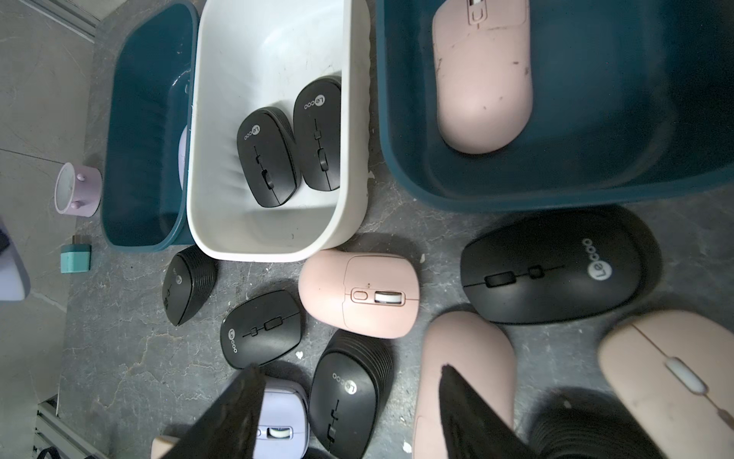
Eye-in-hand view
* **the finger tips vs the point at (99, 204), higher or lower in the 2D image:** lower
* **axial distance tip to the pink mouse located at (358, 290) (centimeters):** 8.6
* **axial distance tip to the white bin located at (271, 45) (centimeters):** 27.1
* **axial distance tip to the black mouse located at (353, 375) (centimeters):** 6.1
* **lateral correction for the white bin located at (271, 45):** left
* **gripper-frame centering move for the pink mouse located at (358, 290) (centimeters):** 0.2 right / 3.2 down
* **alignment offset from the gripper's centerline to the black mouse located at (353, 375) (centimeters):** 0.2 left / 8.5 down
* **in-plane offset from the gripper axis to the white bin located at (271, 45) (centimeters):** 9.2 left / 13.1 up
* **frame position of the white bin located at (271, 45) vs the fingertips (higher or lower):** higher
